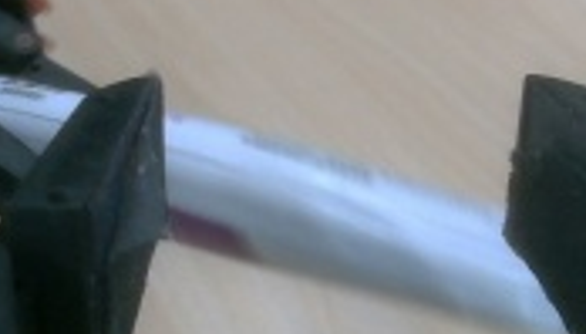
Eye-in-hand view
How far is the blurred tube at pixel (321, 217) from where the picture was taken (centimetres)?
The blurred tube at pixel (321, 217) sits about 16.4 centimetres away.

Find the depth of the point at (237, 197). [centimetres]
Its depth is about 16.7 centimetres.

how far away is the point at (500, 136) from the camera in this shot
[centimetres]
34.4 centimetres, roughly.

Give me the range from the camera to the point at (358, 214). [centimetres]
Roughly 16.4 centimetres.

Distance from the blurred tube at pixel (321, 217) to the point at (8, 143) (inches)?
3.2 inches or so.

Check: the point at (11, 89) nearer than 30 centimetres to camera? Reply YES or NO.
YES

